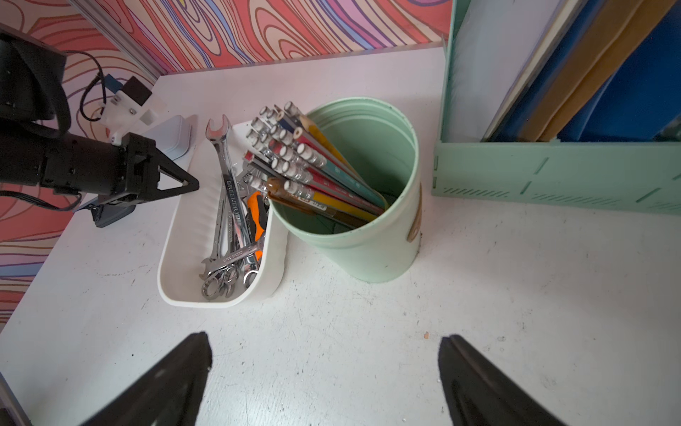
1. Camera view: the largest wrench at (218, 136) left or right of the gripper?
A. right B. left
B
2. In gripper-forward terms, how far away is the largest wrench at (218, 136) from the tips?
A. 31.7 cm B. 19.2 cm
A
